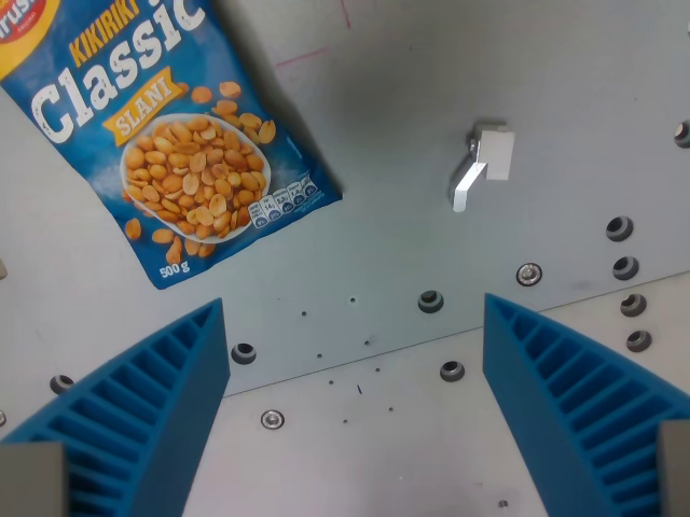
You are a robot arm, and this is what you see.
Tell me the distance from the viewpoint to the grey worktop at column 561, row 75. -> 40.0 centimetres.
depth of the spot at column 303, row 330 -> 47.0 centimetres or so.
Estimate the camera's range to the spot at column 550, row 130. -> Approximately 41.4 centimetres.
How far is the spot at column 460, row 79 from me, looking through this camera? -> Looks like 39.9 centimetres.
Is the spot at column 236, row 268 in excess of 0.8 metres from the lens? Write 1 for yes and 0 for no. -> 0
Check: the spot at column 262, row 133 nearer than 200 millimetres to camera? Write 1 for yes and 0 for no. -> 0
